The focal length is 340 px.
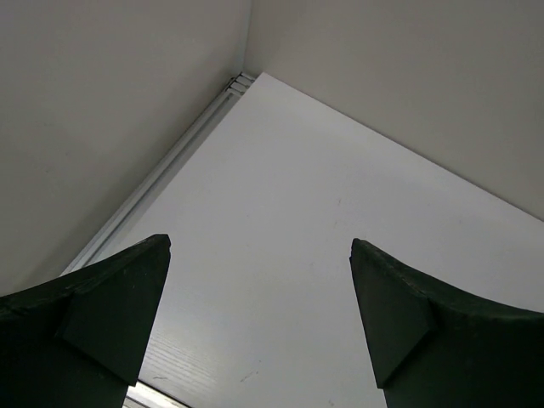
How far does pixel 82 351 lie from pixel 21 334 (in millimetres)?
23

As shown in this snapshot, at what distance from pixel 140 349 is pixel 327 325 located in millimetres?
456

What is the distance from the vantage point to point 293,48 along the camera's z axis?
0.760 metres

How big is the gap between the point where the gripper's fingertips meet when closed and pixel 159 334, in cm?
38.1

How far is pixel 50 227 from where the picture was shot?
0.428 meters

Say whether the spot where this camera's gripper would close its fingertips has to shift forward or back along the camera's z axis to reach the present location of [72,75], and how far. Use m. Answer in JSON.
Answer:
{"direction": "forward", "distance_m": 0.198}

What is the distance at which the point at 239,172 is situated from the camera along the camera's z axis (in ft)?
2.115

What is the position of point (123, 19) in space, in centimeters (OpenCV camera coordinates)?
(-17.1, -21.6, 38.2)

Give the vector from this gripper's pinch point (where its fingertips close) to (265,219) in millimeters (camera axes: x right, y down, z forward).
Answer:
(-5, 6, 456)

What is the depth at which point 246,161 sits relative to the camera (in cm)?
66.6

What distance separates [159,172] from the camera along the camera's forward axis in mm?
614

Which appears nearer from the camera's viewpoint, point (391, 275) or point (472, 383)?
point (472, 383)

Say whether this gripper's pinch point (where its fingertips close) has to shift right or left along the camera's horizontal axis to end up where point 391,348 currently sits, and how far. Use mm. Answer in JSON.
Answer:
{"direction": "right", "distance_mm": 41}

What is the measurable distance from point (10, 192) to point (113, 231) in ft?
0.668

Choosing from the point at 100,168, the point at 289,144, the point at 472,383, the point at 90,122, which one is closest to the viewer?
the point at 472,383

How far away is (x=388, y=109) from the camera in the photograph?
2.556ft

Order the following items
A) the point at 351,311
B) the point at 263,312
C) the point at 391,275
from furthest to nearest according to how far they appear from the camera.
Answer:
the point at 351,311 → the point at 263,312 → the point at 391,275

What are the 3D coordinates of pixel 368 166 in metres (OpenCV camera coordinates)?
(0.219, -0.093, 0.757)

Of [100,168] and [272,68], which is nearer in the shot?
[100,168]

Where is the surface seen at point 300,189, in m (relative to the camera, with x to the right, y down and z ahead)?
(0.057, -0.036, 0.666)

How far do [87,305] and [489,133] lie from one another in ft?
2.789

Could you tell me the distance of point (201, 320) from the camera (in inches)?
19.11

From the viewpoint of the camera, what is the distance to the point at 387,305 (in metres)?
0.102

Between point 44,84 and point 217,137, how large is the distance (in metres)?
0.376

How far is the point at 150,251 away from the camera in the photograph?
0.416 ft

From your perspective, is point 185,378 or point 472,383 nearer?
point 472,383

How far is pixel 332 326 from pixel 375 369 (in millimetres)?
448
